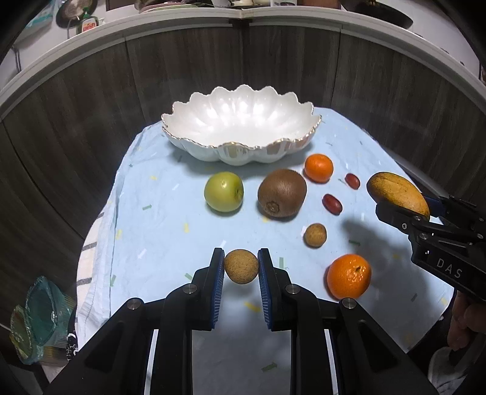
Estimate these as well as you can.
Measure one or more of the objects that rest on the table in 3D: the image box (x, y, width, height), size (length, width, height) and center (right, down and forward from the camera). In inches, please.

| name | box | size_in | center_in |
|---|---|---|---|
| brown kiwi | [258, 169, 49, 49] | [2.0, 1.8, 1.7] | [1.8, 0.0, 8.5] |

